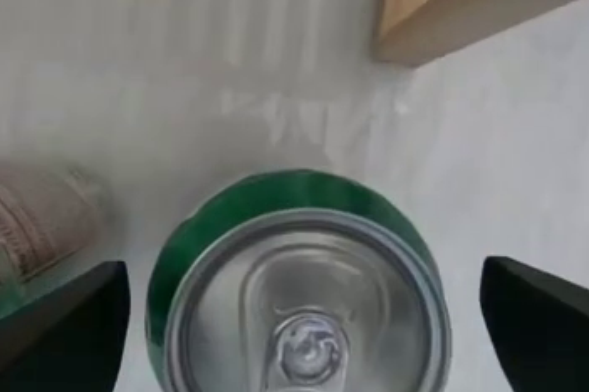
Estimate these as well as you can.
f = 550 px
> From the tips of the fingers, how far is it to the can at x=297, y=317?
The fingertips are 1.5 centimeters from the can at x=297, y=317.
